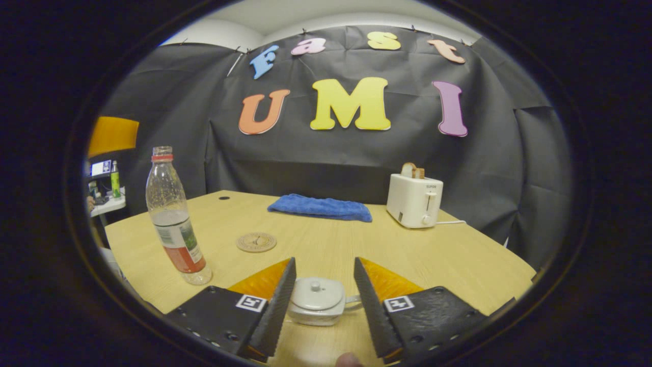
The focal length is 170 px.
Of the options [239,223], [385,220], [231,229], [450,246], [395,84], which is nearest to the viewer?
[450,246]

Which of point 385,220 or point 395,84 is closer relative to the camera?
point 385,220

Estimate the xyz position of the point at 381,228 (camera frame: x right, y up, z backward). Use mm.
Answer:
(160, -134, -450)

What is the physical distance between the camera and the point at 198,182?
2.656 ft

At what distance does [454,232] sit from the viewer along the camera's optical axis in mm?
374

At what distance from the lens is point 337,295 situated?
0.120 meters

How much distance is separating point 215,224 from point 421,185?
1.977 feet

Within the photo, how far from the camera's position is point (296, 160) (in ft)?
2.396

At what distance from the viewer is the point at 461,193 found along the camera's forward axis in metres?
0.545

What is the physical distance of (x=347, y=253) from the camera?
31.1cm

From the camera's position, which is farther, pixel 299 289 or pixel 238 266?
pixel 238 266

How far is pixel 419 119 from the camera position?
21.55 inches

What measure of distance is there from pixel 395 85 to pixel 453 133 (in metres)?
0.356

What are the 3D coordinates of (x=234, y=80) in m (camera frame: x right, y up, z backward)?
(-0.697, 0.914, -0.795)

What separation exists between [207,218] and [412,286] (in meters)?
0.551

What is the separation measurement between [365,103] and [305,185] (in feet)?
1.668

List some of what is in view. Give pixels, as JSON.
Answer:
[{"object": "table", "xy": [458, 254]}]

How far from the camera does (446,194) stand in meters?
0.588
